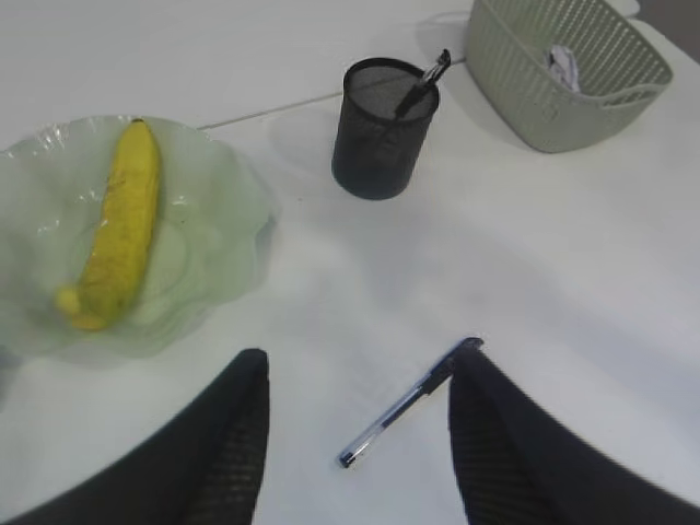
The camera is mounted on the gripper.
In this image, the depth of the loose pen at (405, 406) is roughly 399 mm.
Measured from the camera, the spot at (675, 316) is 490 mm away.
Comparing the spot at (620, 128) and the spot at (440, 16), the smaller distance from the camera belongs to the spot at (620, 128).
